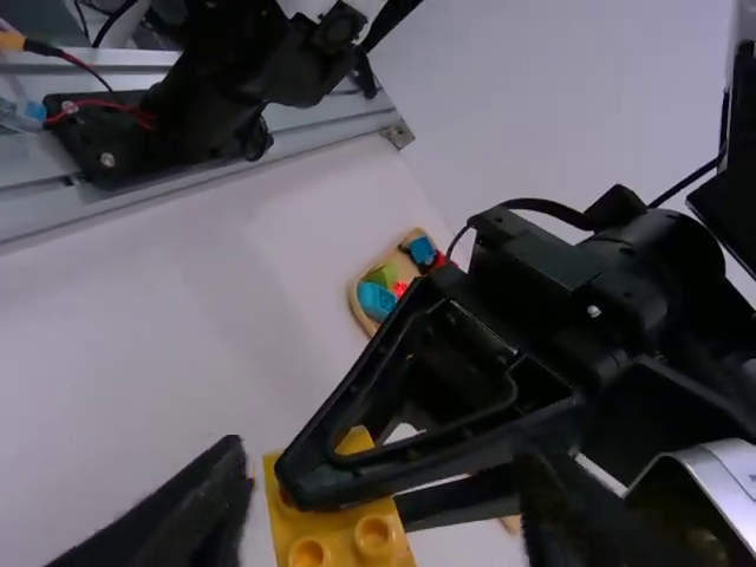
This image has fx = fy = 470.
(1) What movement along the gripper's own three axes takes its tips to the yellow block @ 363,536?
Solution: left by 0.5 cm / down by 3.4 cm / forward by 0.7 cm
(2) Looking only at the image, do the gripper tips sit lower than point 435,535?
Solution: no
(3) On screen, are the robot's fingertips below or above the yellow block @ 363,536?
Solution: above
